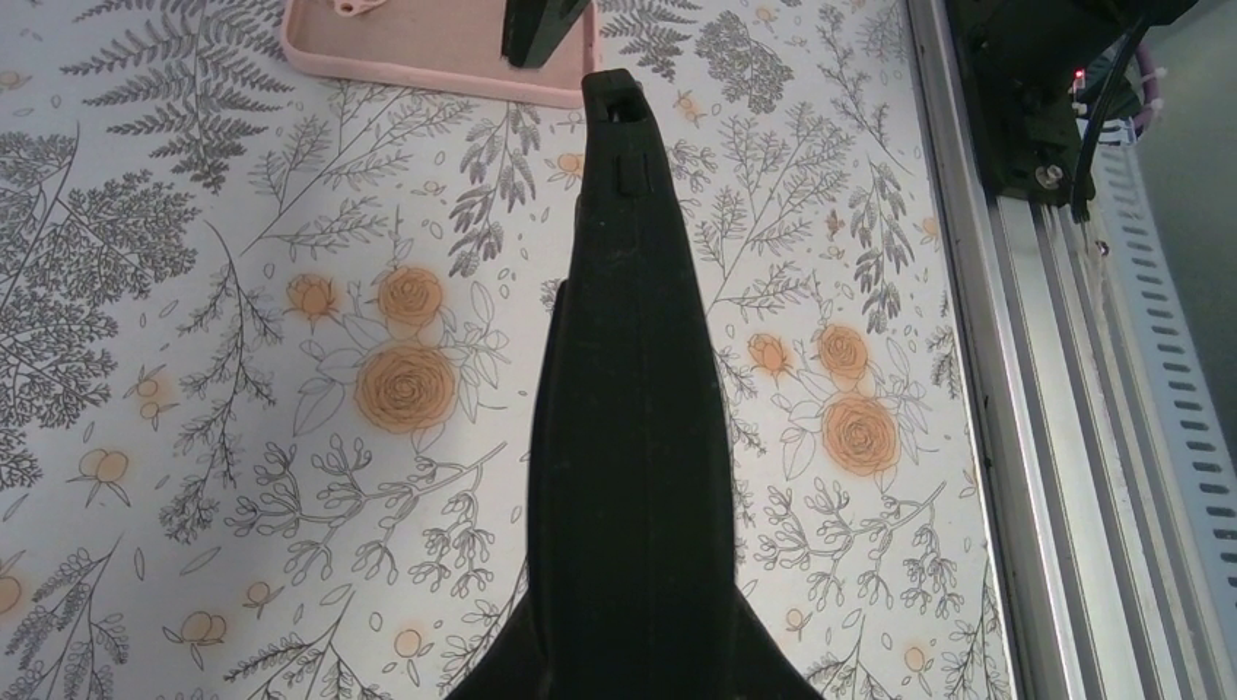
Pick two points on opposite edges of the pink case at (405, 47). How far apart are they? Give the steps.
Real span ≈ 15.3 cm
Edge pixels: (280, 41), (597, 57)
Span in the image = √((597 − 280)² + (57 − 41)²) = 317 px
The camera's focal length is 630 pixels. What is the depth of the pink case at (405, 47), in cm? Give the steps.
Distance = focal length × real span ÷ span in the image = 630 × 15.3 ÷ 317 = 30.4 cm
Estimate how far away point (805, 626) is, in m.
0.257
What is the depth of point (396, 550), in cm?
23.5
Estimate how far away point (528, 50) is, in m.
0.145
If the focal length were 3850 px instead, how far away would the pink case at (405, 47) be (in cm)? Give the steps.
Distance = focal length × real span ÷ span in the image = 3850 × 15.3 ÷ 317 = 185.8 cm
